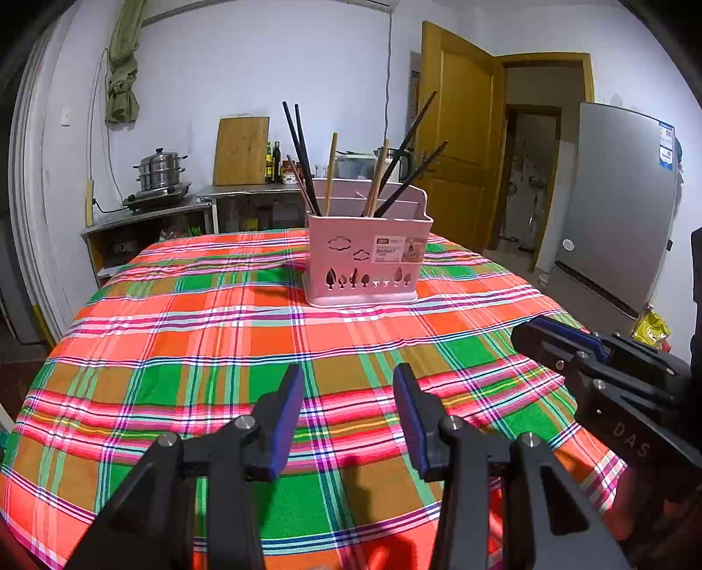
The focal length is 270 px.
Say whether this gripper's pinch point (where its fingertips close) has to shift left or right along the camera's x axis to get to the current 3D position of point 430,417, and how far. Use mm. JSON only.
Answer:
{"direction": "right", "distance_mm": 27}

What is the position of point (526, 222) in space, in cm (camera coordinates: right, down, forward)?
(268.7, -117.7, 328.0)

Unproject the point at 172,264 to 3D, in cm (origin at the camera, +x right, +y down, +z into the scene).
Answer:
(-30.8, -6.6, 40.1)

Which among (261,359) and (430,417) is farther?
(261,359)

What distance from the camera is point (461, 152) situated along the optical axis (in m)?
1.50

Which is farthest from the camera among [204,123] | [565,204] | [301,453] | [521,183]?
[521,183]

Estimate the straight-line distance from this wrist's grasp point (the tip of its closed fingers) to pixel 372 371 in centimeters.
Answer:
10.7

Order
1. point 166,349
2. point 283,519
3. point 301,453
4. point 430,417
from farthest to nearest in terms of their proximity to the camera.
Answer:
point 166,349 > point 301,453 > point 283,519 > point 430,417

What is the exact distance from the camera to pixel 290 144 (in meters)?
1.46

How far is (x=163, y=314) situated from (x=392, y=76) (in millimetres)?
2036

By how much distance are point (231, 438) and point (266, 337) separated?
19.7 cm

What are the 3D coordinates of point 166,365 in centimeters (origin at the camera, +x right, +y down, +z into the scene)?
(-16.8, 6.0, 20.4)

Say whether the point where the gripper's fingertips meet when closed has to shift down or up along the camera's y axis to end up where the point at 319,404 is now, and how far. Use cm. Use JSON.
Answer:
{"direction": "down", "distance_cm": 4.4}

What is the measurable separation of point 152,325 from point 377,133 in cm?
184.7

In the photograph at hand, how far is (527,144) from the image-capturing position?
8.431 feet

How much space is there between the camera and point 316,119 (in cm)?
142.2

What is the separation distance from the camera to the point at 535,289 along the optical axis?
39.4cm

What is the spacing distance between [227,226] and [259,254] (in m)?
1.18

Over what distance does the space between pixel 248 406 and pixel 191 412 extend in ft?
0.16

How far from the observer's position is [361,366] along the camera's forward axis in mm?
237

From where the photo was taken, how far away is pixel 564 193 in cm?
195.7

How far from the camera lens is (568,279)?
859 millimetres

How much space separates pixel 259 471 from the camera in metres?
0.06

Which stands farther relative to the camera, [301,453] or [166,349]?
[166,349]

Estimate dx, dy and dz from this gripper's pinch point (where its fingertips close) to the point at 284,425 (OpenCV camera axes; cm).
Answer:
(-2.1, 0.8, -4.7)

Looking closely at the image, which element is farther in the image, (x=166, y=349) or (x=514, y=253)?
(x=514, y=253)

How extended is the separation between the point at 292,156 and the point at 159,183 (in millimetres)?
827
